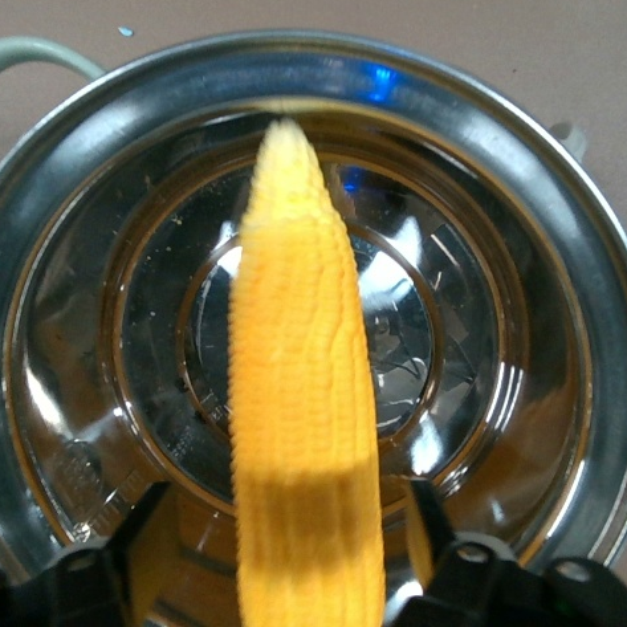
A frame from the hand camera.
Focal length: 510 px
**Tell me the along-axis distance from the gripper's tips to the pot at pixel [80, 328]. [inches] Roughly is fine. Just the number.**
2

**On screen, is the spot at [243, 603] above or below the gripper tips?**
below

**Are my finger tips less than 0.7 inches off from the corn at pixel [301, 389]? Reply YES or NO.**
NO

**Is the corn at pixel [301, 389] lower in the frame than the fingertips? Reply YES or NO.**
NO

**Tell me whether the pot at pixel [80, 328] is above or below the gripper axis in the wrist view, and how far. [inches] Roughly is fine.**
up by 2

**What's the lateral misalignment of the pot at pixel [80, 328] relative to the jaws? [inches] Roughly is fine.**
left by 4

